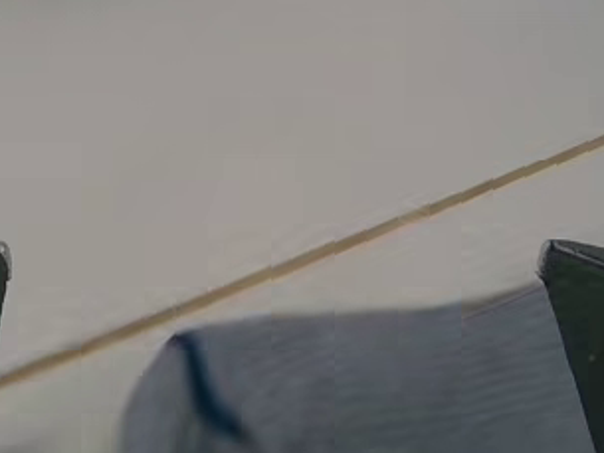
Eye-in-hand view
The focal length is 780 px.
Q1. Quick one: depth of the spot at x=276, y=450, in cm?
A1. 18.6

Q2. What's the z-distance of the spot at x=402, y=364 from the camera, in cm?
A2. 20.8

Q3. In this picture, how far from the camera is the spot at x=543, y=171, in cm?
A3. 26.8

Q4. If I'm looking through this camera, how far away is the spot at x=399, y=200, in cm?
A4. 25.7

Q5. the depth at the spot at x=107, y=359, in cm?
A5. 20.5

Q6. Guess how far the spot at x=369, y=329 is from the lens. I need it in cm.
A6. 22.0

